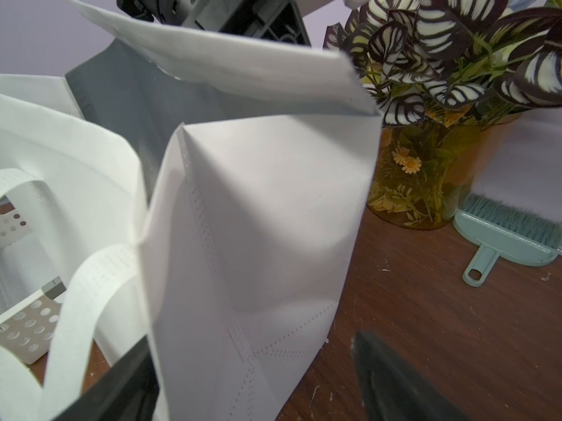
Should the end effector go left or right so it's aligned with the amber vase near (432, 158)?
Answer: right
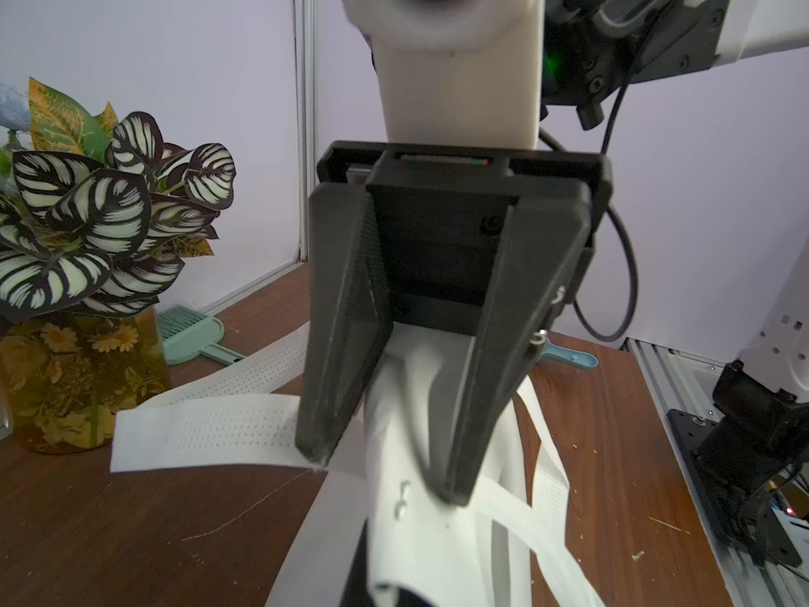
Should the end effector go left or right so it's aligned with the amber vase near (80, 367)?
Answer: left
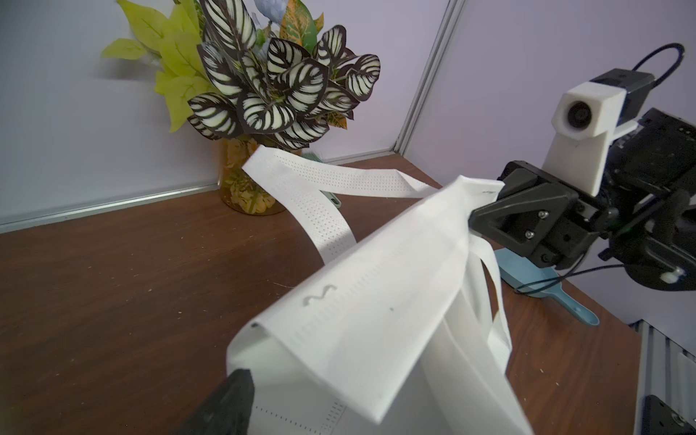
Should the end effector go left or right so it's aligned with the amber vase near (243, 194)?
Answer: left
